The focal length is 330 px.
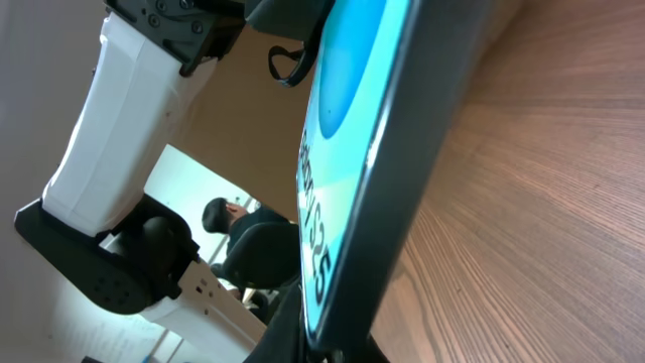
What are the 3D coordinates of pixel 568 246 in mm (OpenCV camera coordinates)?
(270, 71, 350)

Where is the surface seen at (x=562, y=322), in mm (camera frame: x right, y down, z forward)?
(237, 137, 314)

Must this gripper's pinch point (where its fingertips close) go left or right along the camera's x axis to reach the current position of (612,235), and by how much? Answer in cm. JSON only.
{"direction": "right", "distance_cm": 28.8}

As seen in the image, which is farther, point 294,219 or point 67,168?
point 294,219

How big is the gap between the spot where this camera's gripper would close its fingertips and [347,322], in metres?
0.042

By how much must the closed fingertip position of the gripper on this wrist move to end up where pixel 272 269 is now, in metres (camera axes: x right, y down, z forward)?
(-0.204, 0.354, 1.337)

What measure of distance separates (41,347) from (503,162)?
3442 mm

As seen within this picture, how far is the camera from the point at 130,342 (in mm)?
2625

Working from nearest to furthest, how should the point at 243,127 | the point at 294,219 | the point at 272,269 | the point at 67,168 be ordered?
the point at 67,168, the point at 243,127, the point at 294,219, the point at 272,269

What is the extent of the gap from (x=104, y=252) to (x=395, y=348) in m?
0.426

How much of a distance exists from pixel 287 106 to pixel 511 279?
2.023 feet

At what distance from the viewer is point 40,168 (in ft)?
6.718

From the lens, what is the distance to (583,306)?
0.307 metres

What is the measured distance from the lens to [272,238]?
140.4 centimetres

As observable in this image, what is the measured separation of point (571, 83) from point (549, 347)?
38.2 cm

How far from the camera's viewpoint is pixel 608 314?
0.286 m

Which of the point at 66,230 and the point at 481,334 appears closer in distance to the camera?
the point at 66,230

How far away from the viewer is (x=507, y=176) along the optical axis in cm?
49.4

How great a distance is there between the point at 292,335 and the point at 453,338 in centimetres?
43.1

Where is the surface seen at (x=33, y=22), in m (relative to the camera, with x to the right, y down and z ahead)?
(-1.582, -0.877, 1.798)

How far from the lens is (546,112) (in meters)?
0.495

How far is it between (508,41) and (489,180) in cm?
40.0

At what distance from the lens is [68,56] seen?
186.4cm

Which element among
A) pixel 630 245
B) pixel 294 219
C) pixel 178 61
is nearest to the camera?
pixel 178 61

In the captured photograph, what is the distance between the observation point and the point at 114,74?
213 millimetres

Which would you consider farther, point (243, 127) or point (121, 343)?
point (121, 343)

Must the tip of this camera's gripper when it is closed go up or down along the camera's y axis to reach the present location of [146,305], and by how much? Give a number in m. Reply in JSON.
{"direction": "down", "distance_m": 0.077}
